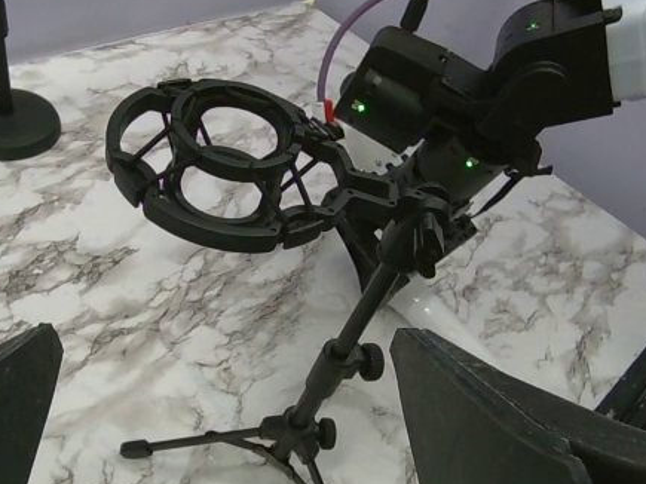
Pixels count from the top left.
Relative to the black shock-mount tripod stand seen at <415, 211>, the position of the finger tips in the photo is lower.
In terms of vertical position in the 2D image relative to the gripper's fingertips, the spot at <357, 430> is further down.
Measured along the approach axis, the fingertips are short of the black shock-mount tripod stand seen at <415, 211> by 3.5 in.
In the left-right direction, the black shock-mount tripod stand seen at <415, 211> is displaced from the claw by 2.8 in right.
